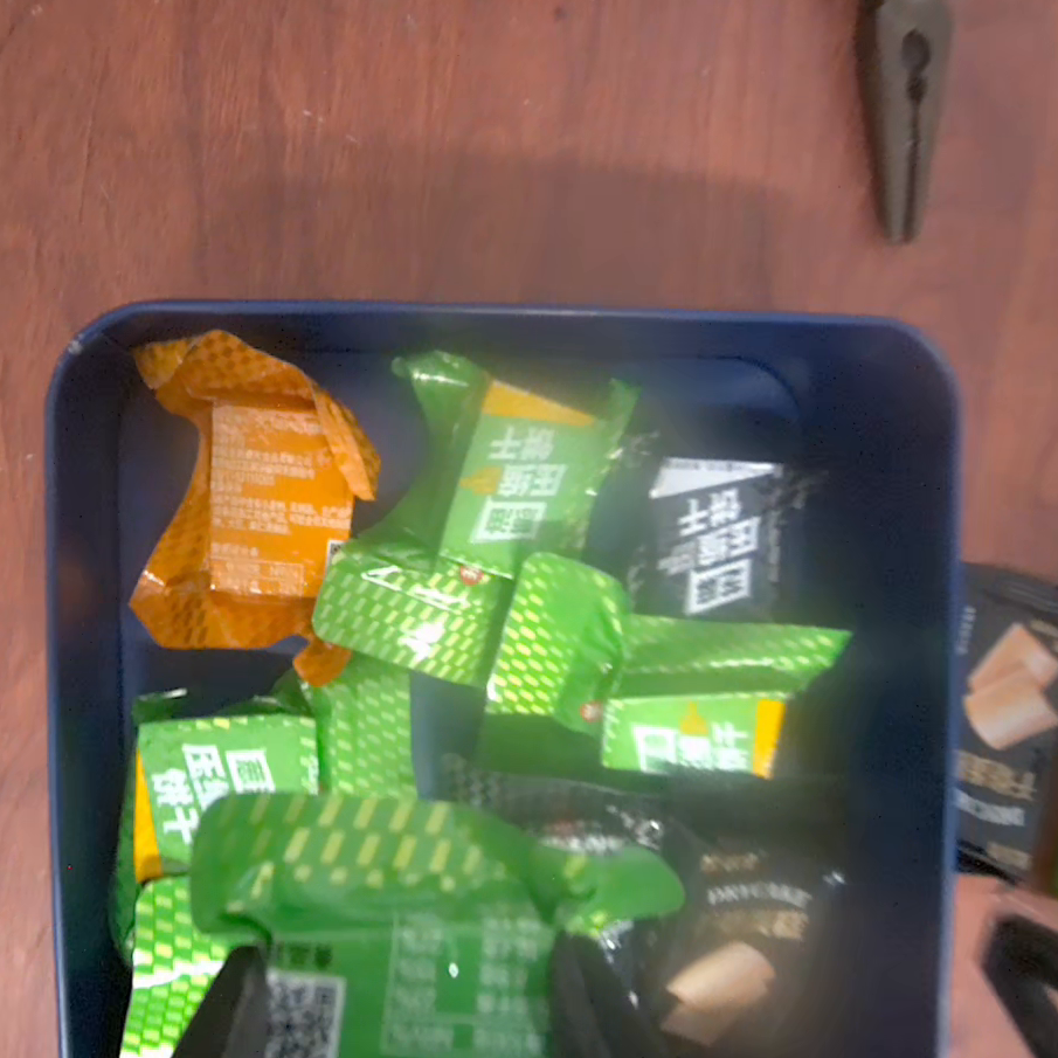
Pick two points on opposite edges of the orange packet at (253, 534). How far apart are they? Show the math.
True size ≈ 6.6 cm
Edges: (252, 648), (256, 350)
Apparent size = √((256 − 252)² + (648 − 350)²) = 298 px
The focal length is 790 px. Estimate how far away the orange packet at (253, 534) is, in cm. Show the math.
Depth = focal length × true size ÷ apparent size = 790 × 6.6 ÷ 298 = 17.5 cm
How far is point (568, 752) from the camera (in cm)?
19.8
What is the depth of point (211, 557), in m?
0.19
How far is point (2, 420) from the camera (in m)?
0.20
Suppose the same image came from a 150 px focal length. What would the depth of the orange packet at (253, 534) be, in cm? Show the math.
Depth = focal length × true size ÷ apparent size = 150 × 6.6 ÷ 298 = 3.3 cm
